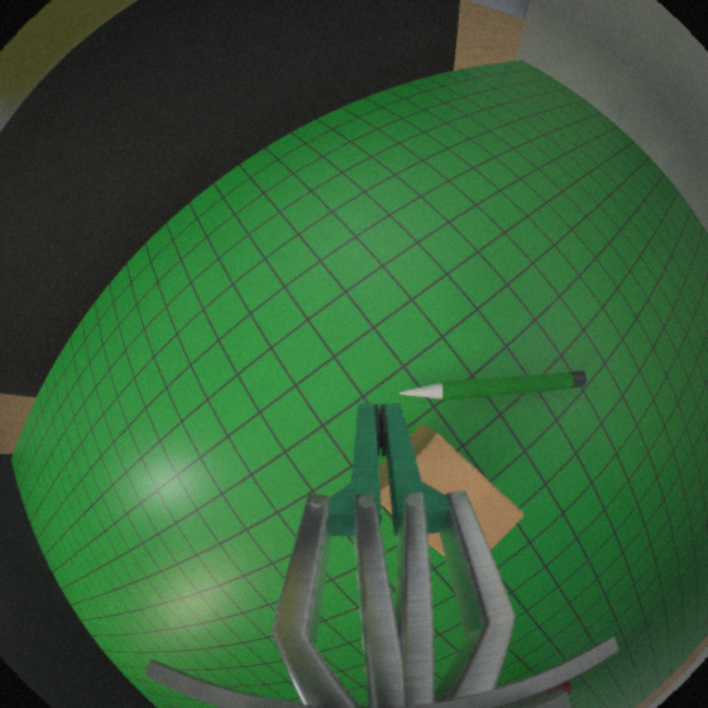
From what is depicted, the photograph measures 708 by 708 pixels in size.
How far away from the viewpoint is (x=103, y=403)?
22.1 cm

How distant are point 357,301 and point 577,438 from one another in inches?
7.73

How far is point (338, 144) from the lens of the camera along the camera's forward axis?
0.772ft

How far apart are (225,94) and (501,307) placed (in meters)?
0.450

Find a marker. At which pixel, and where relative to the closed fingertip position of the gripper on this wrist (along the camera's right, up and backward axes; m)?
(501, 386), offset (0.083, 0.010, -0.029)

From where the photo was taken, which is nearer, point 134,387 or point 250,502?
point 250,502

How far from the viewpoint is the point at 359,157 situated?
0.750ft

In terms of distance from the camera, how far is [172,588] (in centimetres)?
17.9

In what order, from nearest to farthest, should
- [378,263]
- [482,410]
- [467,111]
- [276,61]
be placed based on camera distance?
[482,410], [378,263], [467,111], [276,61]

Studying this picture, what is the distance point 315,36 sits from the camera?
0.237 meters

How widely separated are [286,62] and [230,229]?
319 millimetres

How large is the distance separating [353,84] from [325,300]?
1.528 feet

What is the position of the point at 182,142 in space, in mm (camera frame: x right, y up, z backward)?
(-252, 311, -292)

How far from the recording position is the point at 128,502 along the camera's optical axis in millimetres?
200

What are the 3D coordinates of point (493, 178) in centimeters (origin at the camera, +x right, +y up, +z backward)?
(12.7, 16.0, -20.9)

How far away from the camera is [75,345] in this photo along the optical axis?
243 mm

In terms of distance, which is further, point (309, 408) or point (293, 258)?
point (293, 258)

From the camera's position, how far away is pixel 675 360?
156mm

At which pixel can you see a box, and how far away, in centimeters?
(453,477), 11.5 centimeters
